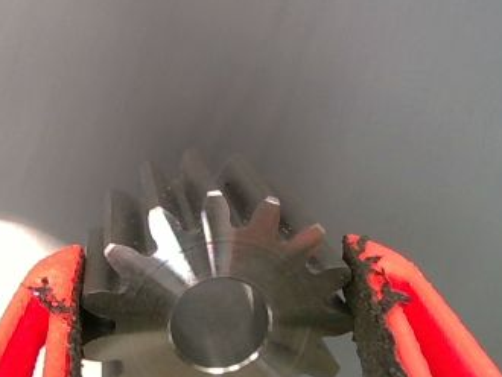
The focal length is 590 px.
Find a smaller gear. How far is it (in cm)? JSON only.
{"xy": [213, 283], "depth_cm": 8.7}
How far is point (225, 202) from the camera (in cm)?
8.7
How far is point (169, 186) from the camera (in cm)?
9.6
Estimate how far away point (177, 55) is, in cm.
21.6
